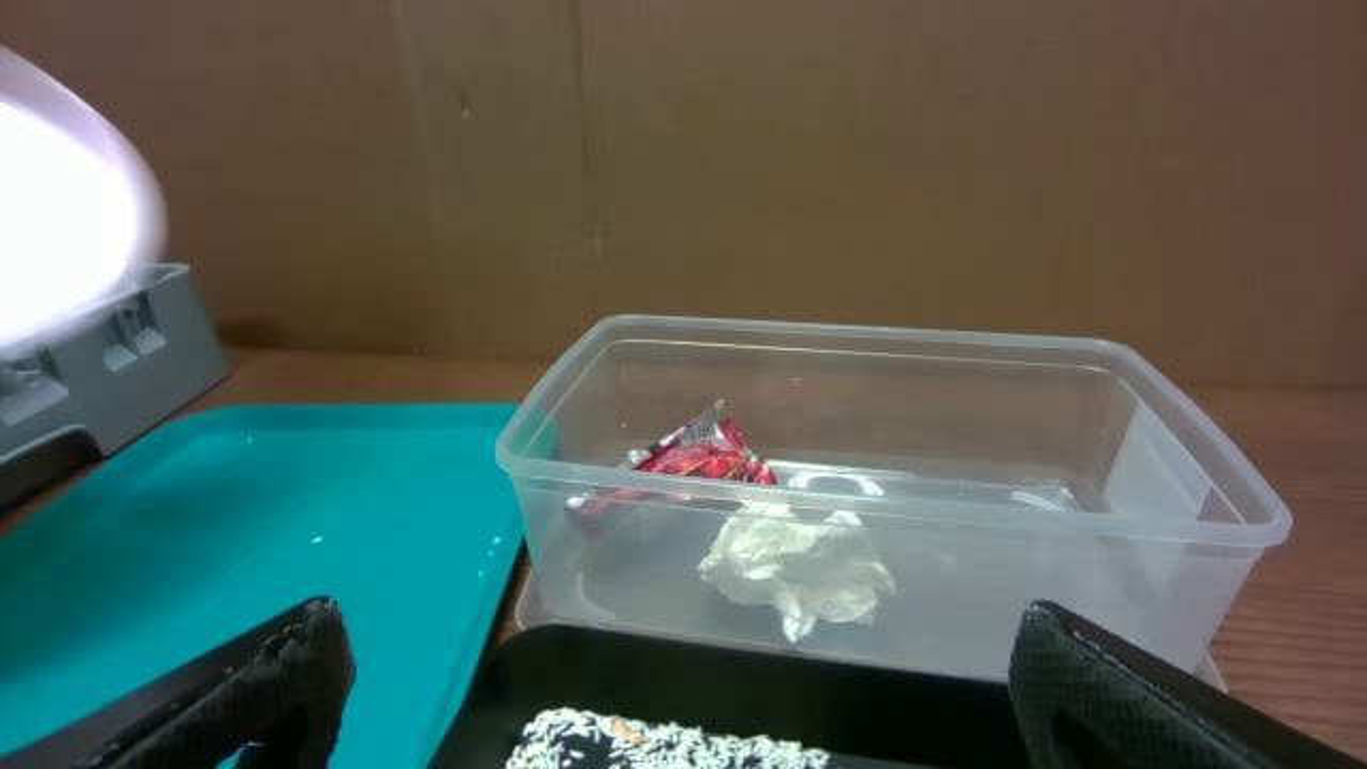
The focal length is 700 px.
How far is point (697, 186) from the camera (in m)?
0.57
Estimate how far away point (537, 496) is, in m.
0.30
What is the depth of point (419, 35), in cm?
54.7
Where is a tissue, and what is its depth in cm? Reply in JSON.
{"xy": [795, 565], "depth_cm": 29.6}
